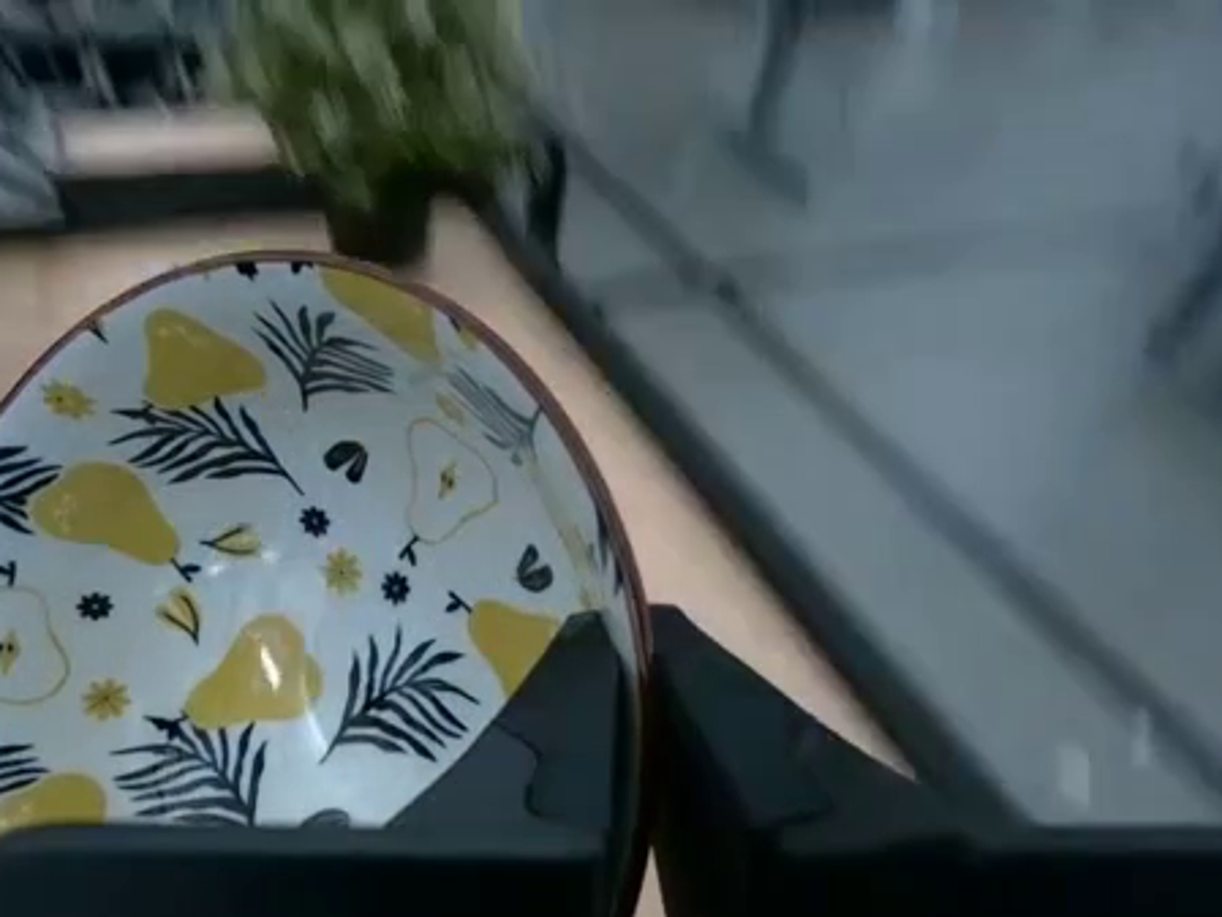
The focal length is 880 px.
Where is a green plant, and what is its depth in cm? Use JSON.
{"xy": [379, 80], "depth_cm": 44.7}
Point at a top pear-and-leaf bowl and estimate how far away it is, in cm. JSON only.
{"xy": [278, 540], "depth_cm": 14.4}
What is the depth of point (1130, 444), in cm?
199.5
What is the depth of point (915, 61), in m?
3.602
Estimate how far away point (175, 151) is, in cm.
68.4
